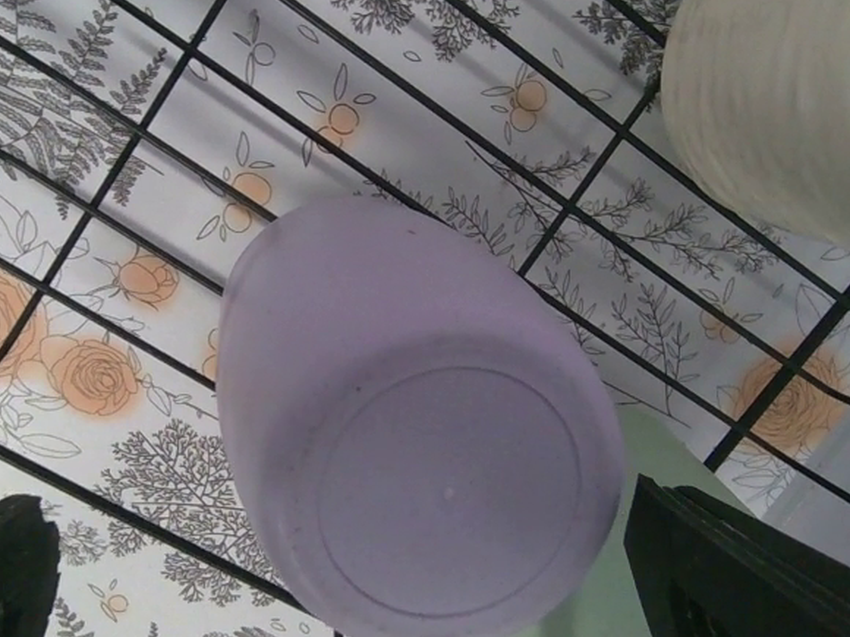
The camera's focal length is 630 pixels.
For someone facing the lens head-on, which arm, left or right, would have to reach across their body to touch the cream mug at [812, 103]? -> right
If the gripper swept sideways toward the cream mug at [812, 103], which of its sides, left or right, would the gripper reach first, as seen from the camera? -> left
